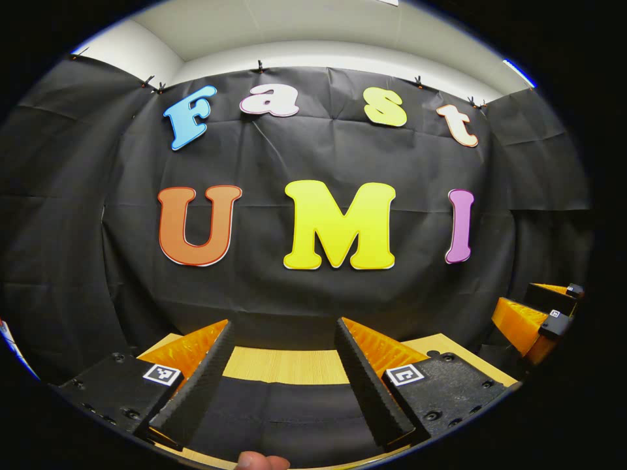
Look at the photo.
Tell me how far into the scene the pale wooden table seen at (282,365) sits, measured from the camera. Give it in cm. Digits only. 45.4
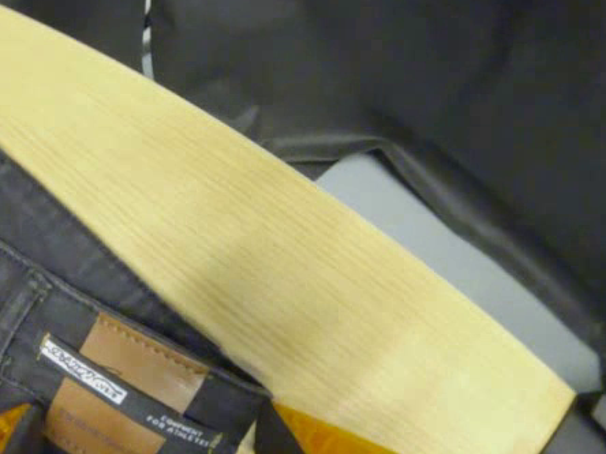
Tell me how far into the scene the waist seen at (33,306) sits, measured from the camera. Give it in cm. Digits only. 13.1
